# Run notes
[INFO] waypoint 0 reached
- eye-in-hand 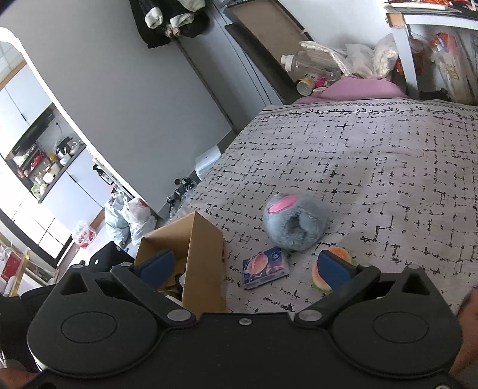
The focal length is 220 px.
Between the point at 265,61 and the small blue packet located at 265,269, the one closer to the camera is the small blue packet located at 265,269.
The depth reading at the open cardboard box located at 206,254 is 34 centimeters.
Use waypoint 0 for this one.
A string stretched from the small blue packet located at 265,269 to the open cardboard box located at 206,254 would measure 10 centimeters.
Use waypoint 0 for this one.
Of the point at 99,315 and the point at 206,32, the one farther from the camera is the point at 206,32.
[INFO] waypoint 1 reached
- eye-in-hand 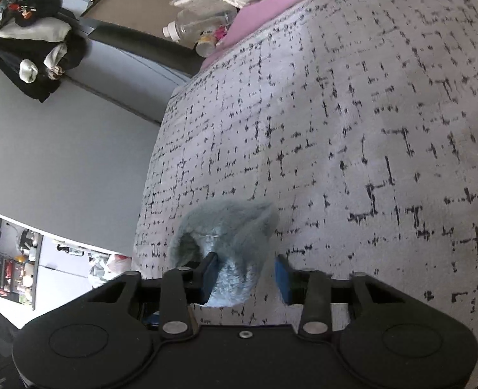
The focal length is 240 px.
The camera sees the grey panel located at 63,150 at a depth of 109 centimeters.
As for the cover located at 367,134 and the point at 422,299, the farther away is the cover located at 367,134.
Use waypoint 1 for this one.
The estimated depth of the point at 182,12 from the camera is 53 centimeters.
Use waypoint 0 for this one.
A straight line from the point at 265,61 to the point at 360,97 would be 38 centimeters long.
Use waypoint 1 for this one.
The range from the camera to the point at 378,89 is 18 centimeters.
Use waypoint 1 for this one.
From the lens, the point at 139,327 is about 5 centimeters away.
